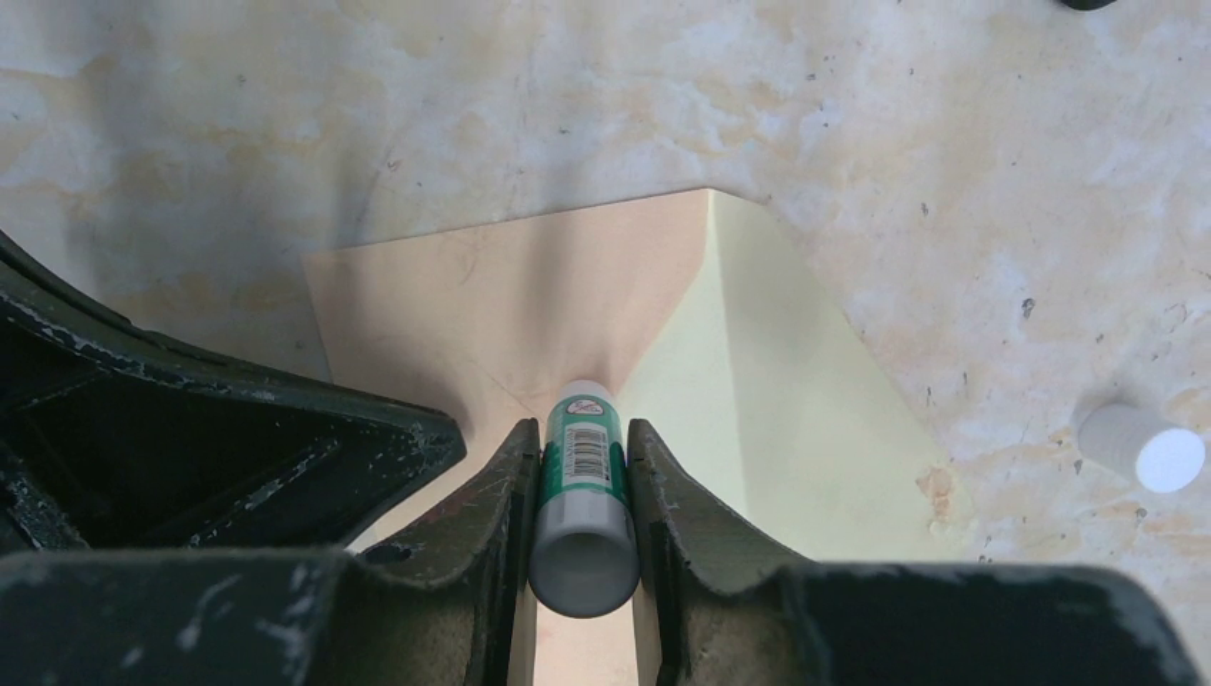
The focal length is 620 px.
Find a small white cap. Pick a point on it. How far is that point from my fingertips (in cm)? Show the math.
Where the fingertips would meet: pixel (589, 432), depth ≈ 14.9 cm
Small white cap: pixel (1148, 453), depth ≈ 16.9 cm
Ahead = object depth - fingertip depth = 16.9 - 14.9 = 2.0 cm
Right of the fingertips ≈ 15.5 cm
Down from the fingertips ≈ 0.9 cm
Distance = √(ahead² + right² + down²) = √(2.0² + 15.5² + 0.9²) = 15.7 cm
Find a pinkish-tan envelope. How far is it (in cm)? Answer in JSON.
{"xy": [471, 299], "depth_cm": 17.1}
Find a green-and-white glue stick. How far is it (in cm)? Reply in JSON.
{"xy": [583, 479], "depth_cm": 11.8}
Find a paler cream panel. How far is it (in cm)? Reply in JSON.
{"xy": [771, 372], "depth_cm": 18.0}
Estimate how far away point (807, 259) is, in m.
0.172
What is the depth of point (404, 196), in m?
0.164
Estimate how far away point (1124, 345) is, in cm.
18.2
